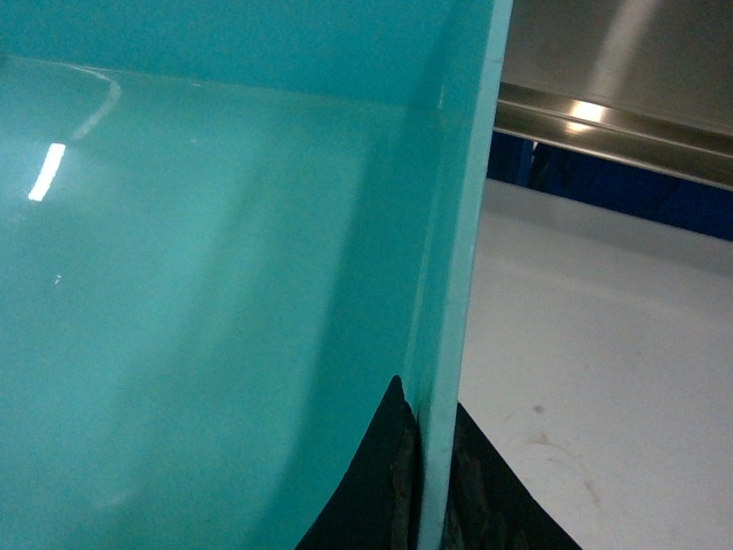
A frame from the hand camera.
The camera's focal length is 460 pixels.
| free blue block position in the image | Not in frame |
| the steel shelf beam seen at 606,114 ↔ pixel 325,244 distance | 21.0 cm |
